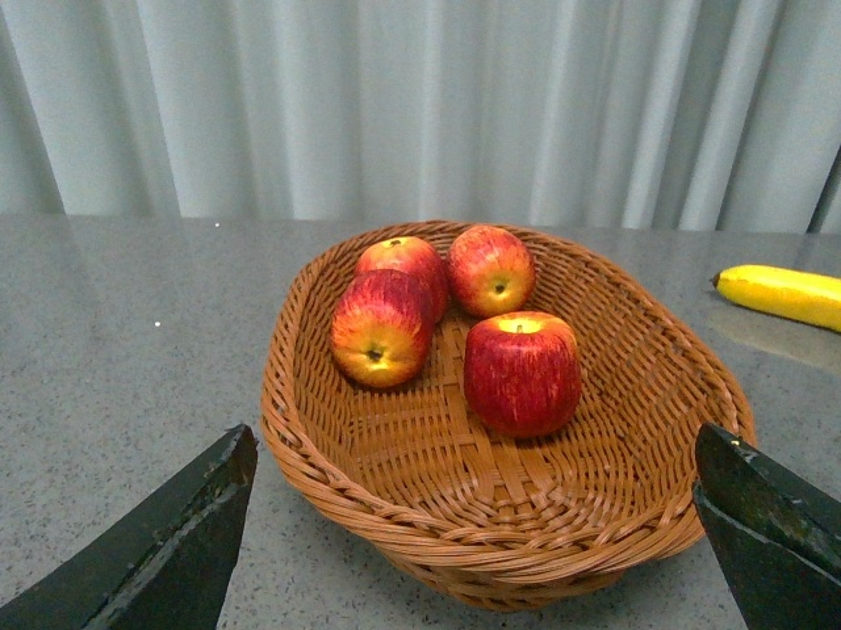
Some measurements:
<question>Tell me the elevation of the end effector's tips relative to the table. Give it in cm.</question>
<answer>I'd estimate 15.1 cm.</answer>
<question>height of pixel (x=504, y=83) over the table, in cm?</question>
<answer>Its height is 16.3 cm.</answer>
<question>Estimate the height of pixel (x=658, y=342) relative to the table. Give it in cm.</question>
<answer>Its height is 5.7 cm.</answer>
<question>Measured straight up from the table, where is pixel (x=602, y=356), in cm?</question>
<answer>Its height is 2.8 cm.</answer>
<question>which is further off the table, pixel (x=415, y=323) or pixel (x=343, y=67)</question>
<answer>It's pixel (x=343, y=67).</answer>
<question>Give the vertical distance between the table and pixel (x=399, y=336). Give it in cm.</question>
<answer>It's 5.8 cm up.</answer>
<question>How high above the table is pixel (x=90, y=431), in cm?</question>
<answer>It's 0.0 cm up.</answer>
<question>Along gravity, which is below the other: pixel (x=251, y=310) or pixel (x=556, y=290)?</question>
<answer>Pixel (x=251, y=310) is lower.</answer>
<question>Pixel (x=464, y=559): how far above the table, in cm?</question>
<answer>Its height is 6.7 cm.</answer>
